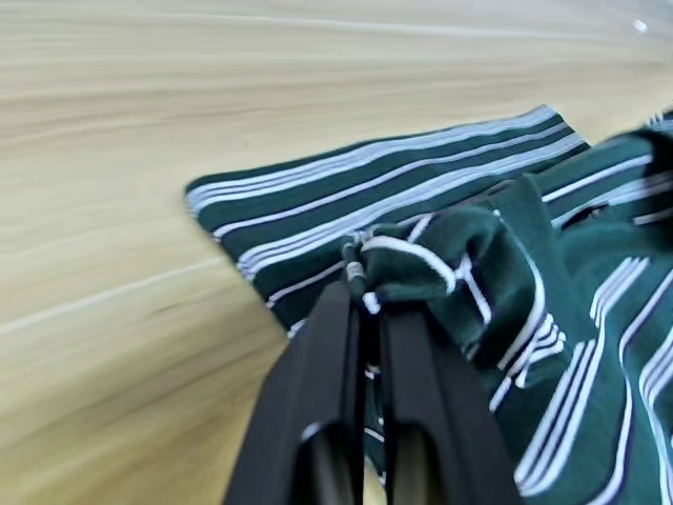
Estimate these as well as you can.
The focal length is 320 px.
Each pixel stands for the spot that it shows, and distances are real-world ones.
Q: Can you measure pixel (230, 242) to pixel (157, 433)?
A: 0.077 metres
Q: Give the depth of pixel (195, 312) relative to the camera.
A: 0.127 metres
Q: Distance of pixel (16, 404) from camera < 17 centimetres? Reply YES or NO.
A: YES
